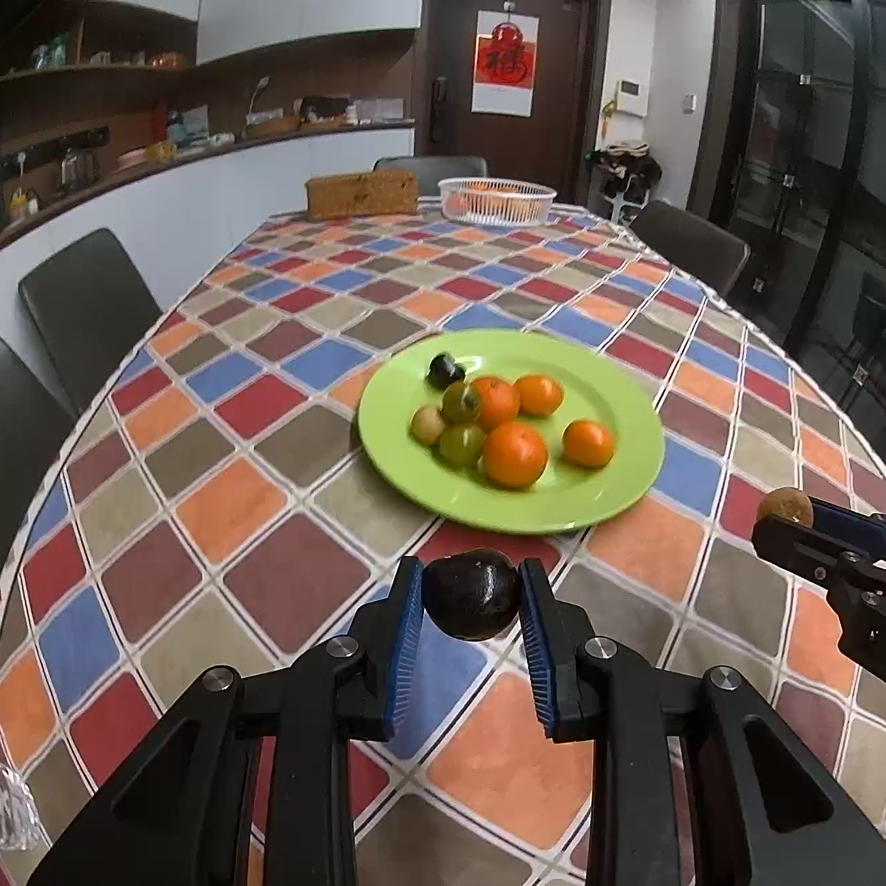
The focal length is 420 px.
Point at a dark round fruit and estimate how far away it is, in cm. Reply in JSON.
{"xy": [472, 593], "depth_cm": 10.6}
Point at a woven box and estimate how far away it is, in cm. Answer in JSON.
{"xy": [361, 193], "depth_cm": 75.8}
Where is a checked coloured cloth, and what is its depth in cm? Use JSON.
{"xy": [257, 505], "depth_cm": 24.2}
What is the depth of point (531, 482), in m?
0.247
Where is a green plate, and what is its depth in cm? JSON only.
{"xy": [605, 403], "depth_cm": 31.7}
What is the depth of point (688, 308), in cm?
52.6
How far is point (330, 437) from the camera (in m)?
0.289
